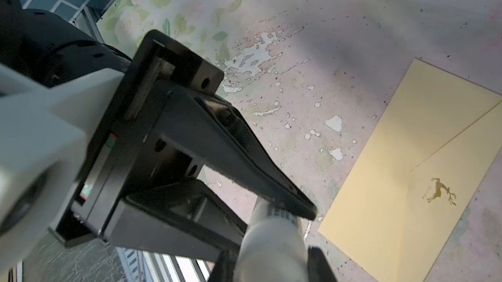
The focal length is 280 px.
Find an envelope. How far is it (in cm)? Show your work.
Location: (447, 121)
Endpoints: (362, 267), (469, 82)
Span in the image = sqrt((469 - 362)^2 + (267 - 82)^2) = 214 px
Physical span ≈ 22.2 cm
Distance = focal length * physical span / span in the image = 280 * 22.2 / 214 = 29.0 cm
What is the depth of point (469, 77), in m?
0.305
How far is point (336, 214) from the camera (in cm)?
33.0
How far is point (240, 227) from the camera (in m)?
0.151
